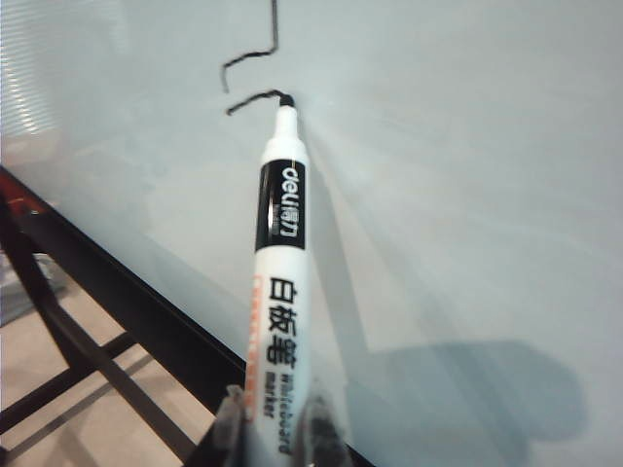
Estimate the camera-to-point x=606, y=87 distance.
Depth: 87mm.
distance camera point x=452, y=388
The camera is 166mm from point x=452, y=388.
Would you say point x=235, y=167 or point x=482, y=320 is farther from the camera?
Point x=235, y=167 is more distant.
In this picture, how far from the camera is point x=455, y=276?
I'd say 138mm.
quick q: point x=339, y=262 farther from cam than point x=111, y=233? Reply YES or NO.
NO
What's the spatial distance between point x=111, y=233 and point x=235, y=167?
I get 240mm.
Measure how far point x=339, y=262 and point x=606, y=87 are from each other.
About 108mm.
